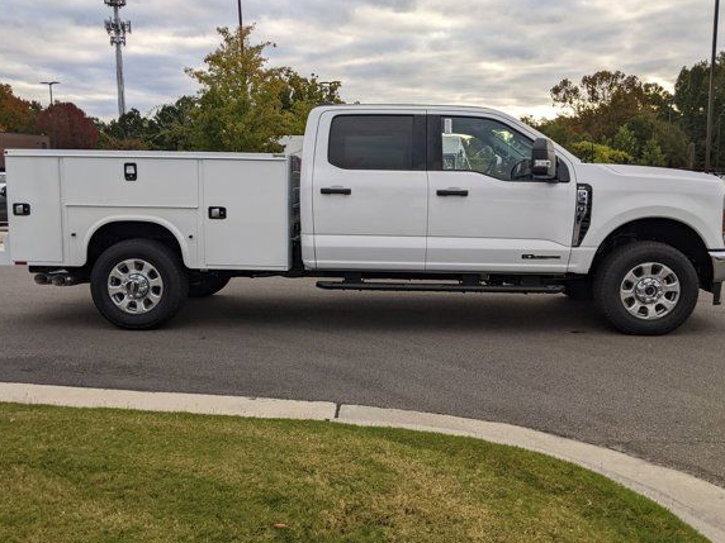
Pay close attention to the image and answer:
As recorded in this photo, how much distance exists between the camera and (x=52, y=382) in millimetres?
5597

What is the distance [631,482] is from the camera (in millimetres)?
3807

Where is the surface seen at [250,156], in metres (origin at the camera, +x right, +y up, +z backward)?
(-1.07, 1.10, -6.87)

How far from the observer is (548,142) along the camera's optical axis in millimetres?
6607

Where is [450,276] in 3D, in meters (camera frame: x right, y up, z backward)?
(0.87, -0.05, -7.14)

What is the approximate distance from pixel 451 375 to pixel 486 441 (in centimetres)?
169

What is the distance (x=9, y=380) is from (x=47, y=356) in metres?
0.74

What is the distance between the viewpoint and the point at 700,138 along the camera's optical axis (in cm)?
8008

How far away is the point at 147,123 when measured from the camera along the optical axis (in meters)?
58.0

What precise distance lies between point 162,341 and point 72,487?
11.7 ft

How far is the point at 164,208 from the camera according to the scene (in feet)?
22.7

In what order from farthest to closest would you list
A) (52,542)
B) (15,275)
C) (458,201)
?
(15,275)
(458,201)
(52,542)

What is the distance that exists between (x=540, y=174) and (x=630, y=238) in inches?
52.3

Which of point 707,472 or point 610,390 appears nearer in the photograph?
point 707,472

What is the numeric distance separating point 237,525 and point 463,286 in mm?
4361

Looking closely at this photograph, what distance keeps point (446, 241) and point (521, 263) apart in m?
0.75

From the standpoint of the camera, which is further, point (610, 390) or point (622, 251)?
point (622, 251)

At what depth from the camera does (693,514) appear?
3.54 meters

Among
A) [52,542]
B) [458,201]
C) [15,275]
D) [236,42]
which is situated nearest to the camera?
[52,542]

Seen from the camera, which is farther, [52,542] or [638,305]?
[638,305]

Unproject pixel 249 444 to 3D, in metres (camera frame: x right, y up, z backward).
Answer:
(-0.62, -0.95, -3.95)

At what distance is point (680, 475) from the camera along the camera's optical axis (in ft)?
13.3

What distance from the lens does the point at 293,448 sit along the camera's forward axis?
12.8 ft
